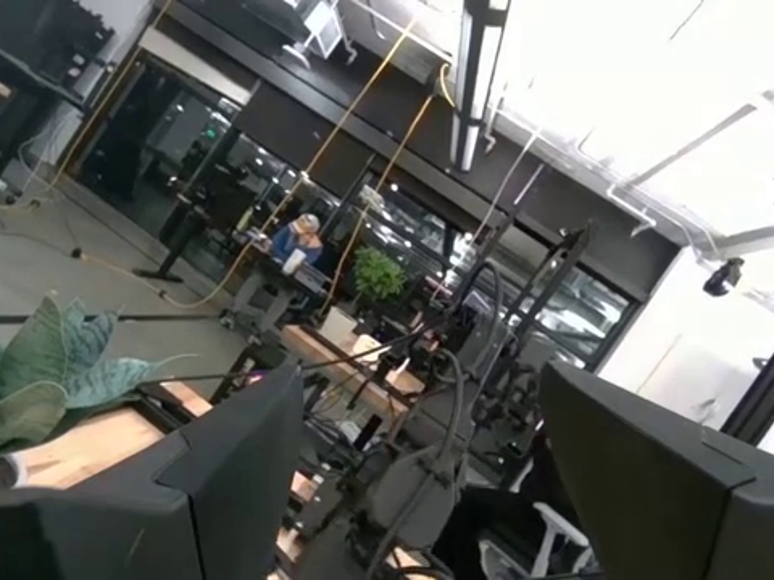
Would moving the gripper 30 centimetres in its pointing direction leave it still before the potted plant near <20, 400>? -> Nope.
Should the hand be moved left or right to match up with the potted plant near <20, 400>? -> Left.
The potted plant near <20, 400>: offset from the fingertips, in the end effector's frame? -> Left: 24.8 centimetres, down: 13.0 centimetres, forward: 20.6 centimetres.
